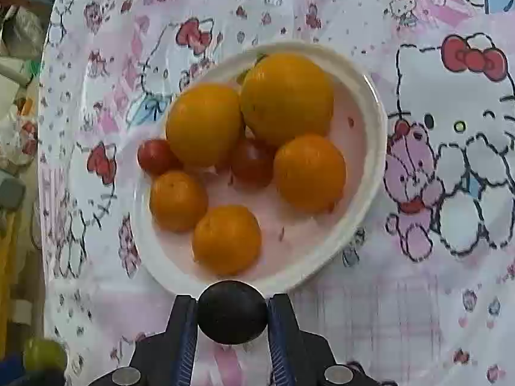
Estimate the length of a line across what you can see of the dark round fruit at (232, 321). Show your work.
Real size ≈ 2.2 cm
Edge pixels: (232, 281), (232, 345)
Size in pixels = 345 - 281 = 64 px
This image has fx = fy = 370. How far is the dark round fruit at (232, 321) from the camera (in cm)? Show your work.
Distance from the camera = focal length × real size / size in pixels = 370 × 2.2 / 64 = 12.7 cm
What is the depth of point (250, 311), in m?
0.118
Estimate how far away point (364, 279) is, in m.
0.188
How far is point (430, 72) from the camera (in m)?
0.189
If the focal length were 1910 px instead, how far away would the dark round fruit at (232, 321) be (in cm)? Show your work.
Distance from the camera = focal length × real size / size in pixels = 1910 × 2.2 / 64 = 65.7 cm
